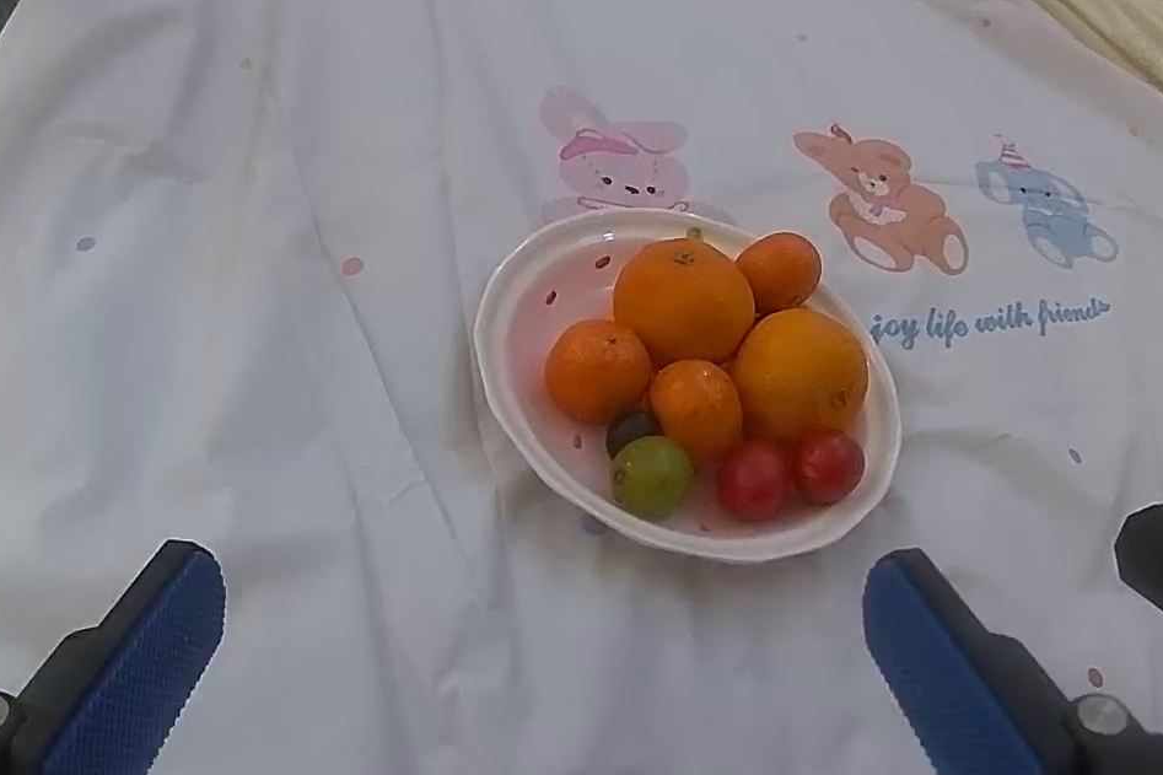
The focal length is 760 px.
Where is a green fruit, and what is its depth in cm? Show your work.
Location: (649, 475)
Endpoints: (615, 459), (685, 491)
Apparent size = sqrt((685 - 615)**2 + (491 - 459)**2) = 77 px
Actual size ~ 3.1 cm
Depth = focal length * actual size / apparent size = 760 * 3.1 / 77 = 30.6 cm
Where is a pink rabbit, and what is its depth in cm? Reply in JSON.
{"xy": [614, 165], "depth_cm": 43.4}
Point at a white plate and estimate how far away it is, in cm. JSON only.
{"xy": [560, 275], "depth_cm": 36.6}
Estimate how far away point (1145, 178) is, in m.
0.544
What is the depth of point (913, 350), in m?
0.370
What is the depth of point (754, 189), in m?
0.437
